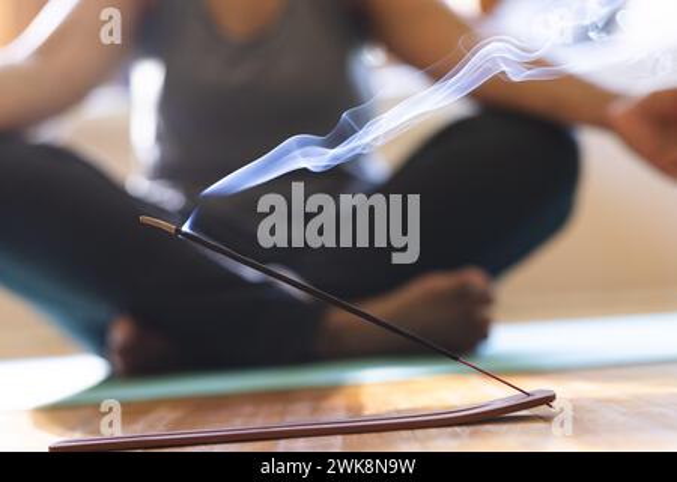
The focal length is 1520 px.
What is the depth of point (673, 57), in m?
0.872
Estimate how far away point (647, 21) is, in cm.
89.3
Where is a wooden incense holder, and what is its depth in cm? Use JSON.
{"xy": [316, 425], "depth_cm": 71.1}
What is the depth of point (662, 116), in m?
0.941
